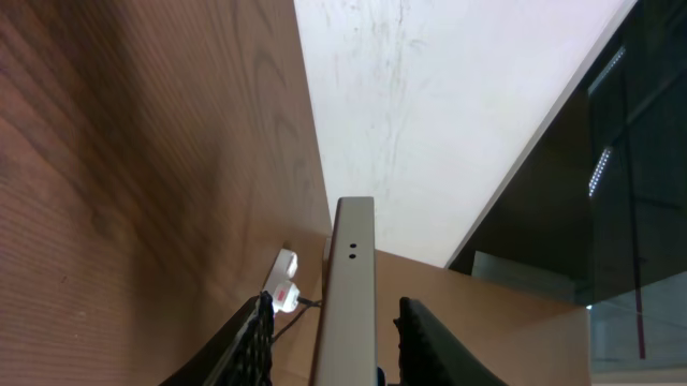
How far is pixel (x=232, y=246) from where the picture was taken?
It's about 0.465 metres away.

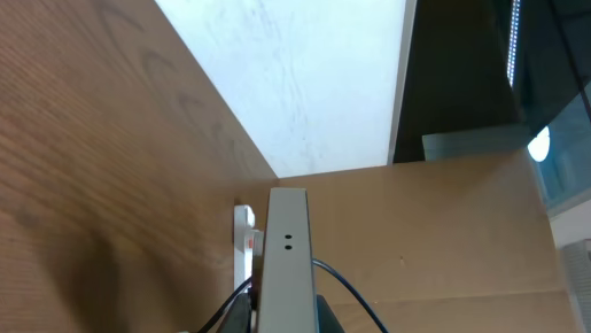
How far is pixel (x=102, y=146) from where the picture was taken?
It's about 0.384 metres away.

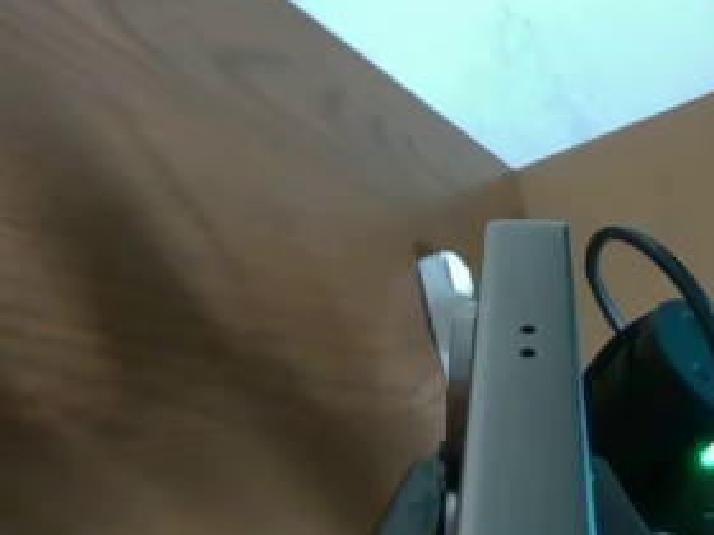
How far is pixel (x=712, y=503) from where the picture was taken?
It's about 0.224 metres away.

